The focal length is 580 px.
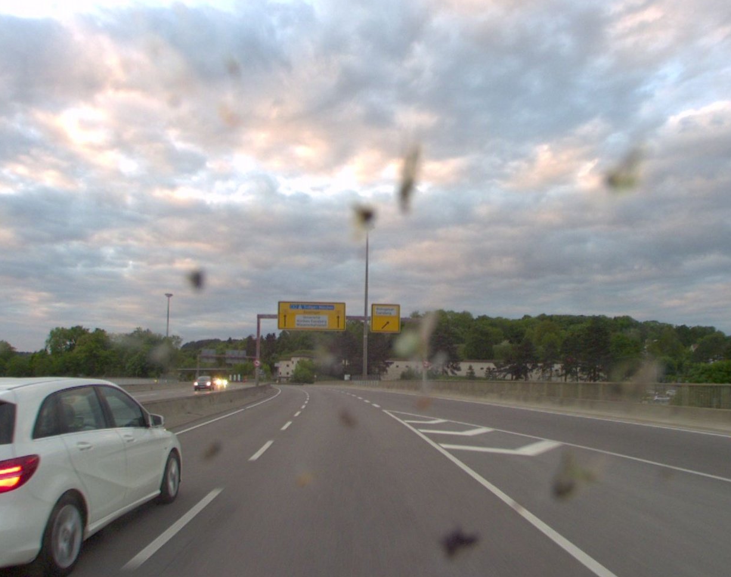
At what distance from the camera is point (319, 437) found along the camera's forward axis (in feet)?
46.0

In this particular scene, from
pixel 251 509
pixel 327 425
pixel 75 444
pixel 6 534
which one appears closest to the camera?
pixel 6 534

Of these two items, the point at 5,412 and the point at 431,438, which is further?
the point at 431,438

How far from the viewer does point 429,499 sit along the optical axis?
6851mm

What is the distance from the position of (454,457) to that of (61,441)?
24.5 feet

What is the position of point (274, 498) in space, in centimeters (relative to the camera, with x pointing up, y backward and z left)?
(-264, -707, 117)

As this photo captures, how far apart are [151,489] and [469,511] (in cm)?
360

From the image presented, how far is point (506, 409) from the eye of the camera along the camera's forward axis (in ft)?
82.6

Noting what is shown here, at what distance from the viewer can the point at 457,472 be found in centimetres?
876

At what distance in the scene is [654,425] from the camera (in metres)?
16.5

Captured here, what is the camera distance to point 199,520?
237 inches

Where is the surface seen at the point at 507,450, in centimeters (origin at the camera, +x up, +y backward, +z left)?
(-320, -1131, -284)

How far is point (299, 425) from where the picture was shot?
56.6 ft

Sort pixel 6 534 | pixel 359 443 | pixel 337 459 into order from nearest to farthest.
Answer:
pixel 6 534
pixel 337 459
pixel 359 443

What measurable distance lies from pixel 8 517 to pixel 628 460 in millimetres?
9524

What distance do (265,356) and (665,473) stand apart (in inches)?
1658

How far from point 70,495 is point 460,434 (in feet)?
37.1

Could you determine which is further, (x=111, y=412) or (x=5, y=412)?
(x=111, y=412)

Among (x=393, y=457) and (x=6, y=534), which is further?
(x=393, y=457)

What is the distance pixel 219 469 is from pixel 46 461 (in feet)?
18.3

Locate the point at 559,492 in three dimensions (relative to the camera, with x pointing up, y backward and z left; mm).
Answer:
(-2595, -7212, -2498)

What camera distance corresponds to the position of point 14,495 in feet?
11.7

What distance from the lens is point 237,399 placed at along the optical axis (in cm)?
3292
